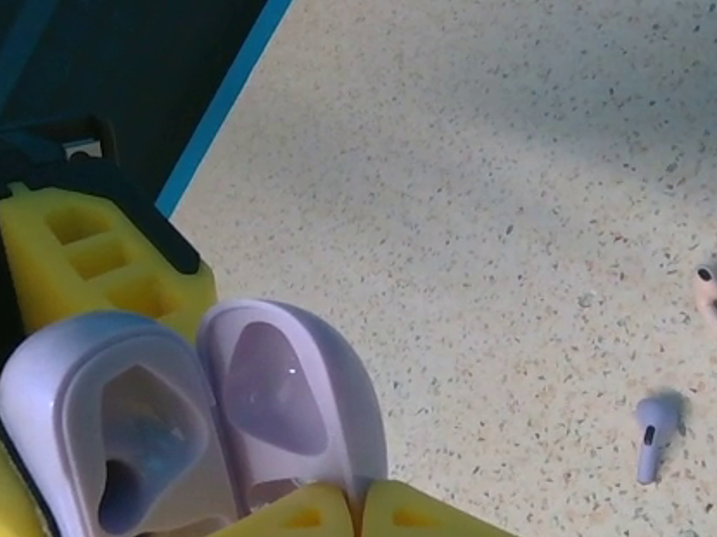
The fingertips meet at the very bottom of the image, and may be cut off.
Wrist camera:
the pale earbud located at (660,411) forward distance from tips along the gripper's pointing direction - 13.9 cm
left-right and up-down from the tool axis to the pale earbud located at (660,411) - right by 11.7 cm, then down by 9.2 cm
